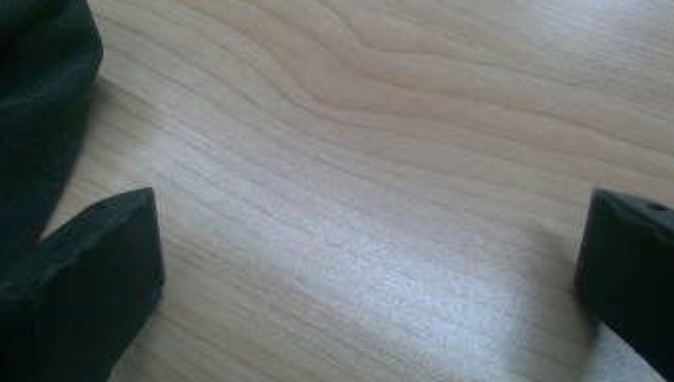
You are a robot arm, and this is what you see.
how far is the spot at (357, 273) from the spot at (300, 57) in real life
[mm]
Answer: Approximately 67 mm.
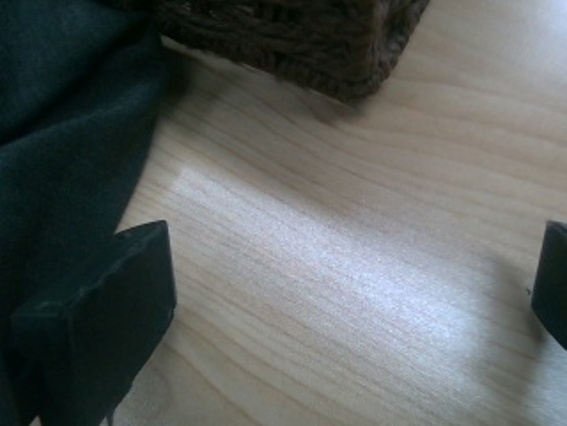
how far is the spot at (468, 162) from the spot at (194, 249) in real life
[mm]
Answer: Approximately 86 mm.
